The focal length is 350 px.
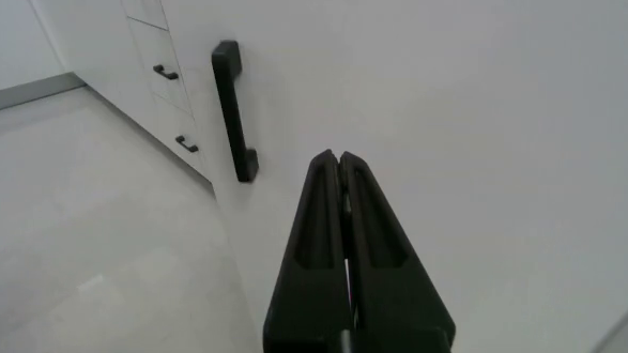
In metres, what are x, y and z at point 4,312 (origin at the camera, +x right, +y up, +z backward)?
(-0.726, -0.320, -0.832)

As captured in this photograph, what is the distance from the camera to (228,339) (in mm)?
727

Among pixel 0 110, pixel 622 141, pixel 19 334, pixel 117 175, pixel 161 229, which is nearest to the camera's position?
pixel 622 141

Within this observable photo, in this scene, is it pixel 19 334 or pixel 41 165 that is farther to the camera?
pixel 41 165

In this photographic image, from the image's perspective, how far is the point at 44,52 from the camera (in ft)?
5.177

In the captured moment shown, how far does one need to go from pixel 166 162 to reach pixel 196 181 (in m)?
0.186

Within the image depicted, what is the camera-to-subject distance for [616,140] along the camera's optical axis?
24.6 centimetres

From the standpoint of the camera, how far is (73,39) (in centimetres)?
134.1

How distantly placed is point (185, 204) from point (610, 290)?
0.996 metres

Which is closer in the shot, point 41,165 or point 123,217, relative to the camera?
point 123,217

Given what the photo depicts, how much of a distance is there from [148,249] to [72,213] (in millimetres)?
345

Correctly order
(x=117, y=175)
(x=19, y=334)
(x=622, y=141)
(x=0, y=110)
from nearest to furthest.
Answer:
(x=622, y=141) < (x=19, y=334) < (x=117, y=175) < (x=0, y=110)

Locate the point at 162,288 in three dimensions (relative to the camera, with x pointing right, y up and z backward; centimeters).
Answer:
(-36.0, -26.7, -83.9)

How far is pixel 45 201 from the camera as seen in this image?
44.74 inches

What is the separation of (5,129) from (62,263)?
970 mm

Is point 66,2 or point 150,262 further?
point 66,2

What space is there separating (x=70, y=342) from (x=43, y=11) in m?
1.357

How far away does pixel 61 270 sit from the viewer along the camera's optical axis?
0.908 meters

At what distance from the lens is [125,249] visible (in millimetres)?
942

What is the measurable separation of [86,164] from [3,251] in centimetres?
39.8

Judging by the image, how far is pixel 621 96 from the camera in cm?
23.1

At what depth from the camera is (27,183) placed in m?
1.235

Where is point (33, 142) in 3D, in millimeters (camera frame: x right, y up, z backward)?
(-1123, 136, -1410)
